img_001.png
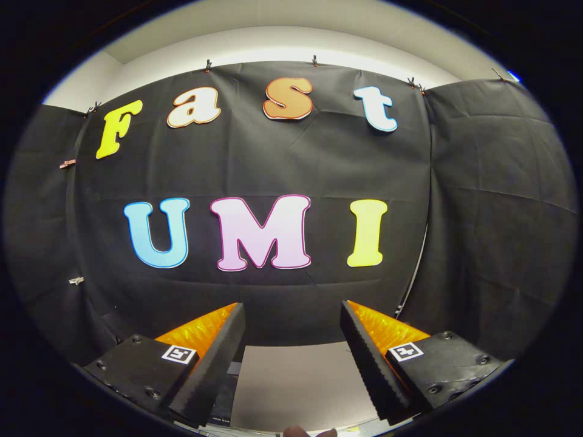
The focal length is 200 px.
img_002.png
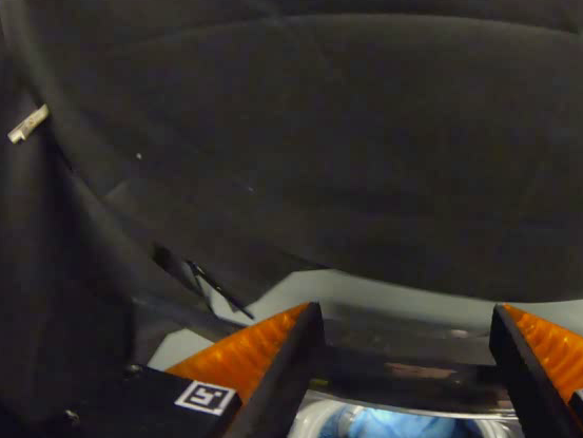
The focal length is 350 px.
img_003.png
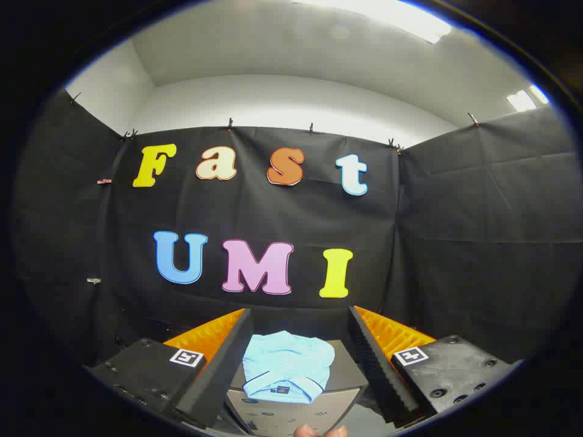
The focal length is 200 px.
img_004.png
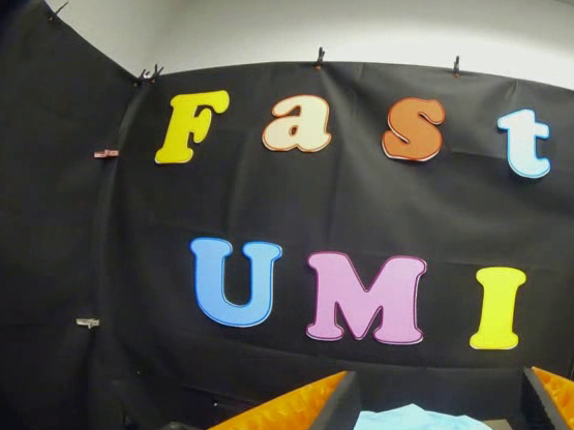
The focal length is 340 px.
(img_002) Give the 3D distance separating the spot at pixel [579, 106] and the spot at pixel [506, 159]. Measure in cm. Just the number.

12.9

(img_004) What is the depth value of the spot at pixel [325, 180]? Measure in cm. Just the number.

107.3

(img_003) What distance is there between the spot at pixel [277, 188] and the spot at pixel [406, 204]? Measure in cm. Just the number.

72.2

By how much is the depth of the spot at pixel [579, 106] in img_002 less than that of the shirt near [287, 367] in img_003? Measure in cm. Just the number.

8.5

